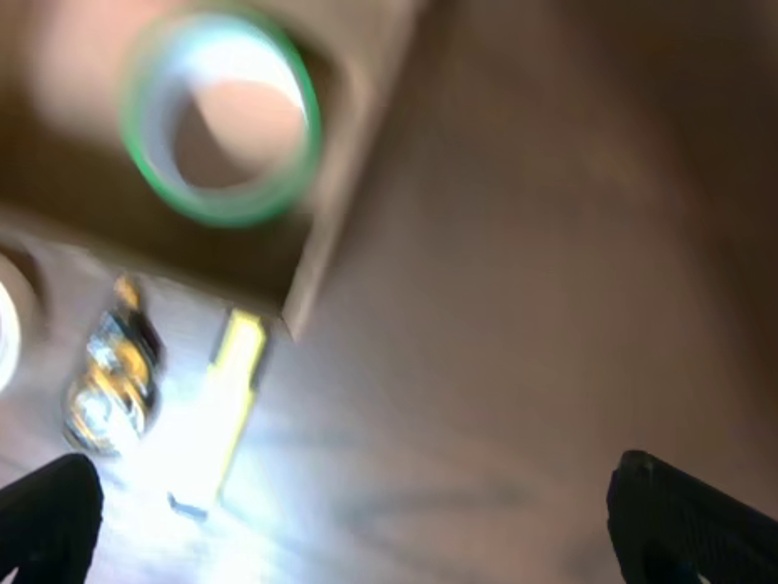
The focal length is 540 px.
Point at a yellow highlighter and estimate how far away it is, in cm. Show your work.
Pixel: (217, 411)
Edges: (192, 405), (244, 424)
Span in pixels = √((244 - 192)² + (424 - 405)²) = 55 px
Real span ≈ 3.2 cm
Distance from the camera = focal length · real span / span in pixels = 540 · 3.2 / 55 = 31.4 cm
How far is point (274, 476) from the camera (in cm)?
31.7
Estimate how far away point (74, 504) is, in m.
0.087
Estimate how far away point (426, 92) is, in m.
0.298
